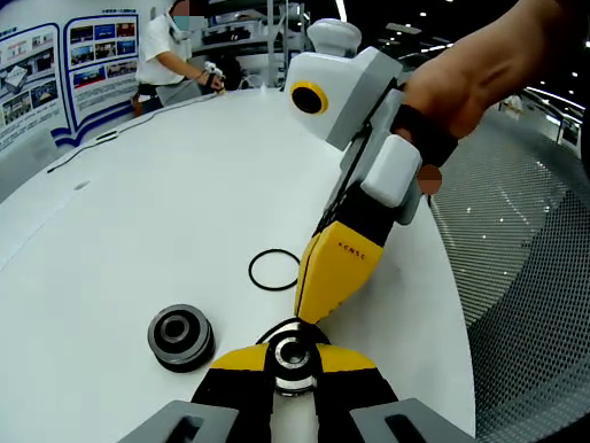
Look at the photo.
1. how far between the surface at 441,346 and the held wheel at pixel 293,358
Tell me briefly.
Roughly 10.4 centimetres in a straight line.
2. Quick one: depth of the surface at 287,312? Answer in a sentence.
The depth is 15.9 centimetres.
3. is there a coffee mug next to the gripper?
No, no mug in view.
4. Depth reading at the surface at 108,75? Answer in a sentence.
It's about 148.6 centimetres away.
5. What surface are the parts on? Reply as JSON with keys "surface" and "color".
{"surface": "table", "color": "white"}
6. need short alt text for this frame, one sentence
Yellow-tipped grippers work on a small round part, with a similar dark part and a thin black ring lying nearby.
